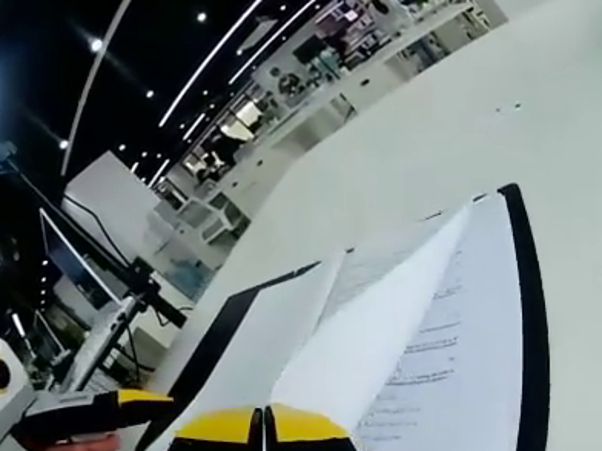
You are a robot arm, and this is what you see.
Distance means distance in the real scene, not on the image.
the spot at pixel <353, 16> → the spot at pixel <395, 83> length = 309.0 cm
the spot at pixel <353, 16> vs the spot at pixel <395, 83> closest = the spot at pixel <395, 83>
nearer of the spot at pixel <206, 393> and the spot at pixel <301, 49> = the spot at pixel <206, 393>
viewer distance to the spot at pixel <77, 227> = 61.6 cm
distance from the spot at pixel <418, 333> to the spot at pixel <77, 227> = 72.1 cm
